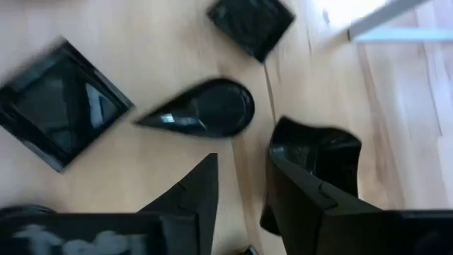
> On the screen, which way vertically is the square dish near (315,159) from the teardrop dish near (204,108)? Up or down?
down
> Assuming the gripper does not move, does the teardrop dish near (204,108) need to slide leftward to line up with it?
nope
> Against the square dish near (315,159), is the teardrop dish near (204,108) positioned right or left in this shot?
left
